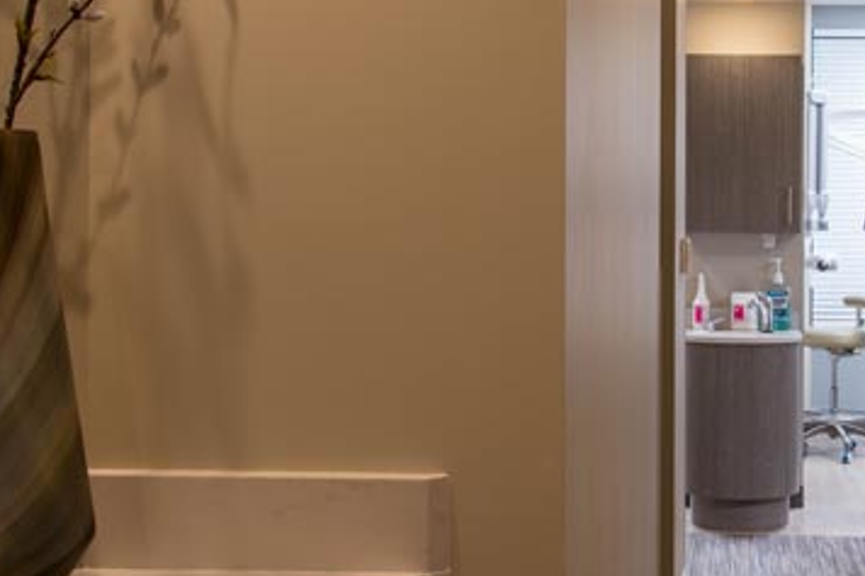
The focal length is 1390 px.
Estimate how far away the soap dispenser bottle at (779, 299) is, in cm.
630.9
